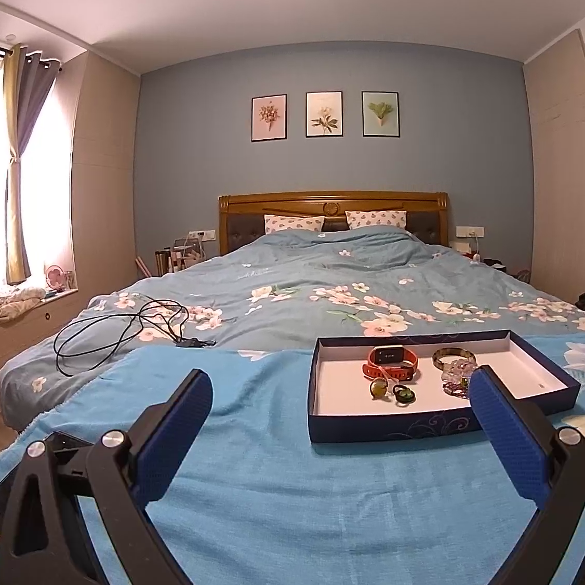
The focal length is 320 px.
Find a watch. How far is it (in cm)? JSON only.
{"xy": [398, 358], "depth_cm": 42.5}
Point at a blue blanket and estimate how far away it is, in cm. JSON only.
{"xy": [282, 527], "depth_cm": 17.0}
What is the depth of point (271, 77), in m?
2.26
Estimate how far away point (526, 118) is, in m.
2.27
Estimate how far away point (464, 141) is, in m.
2.34
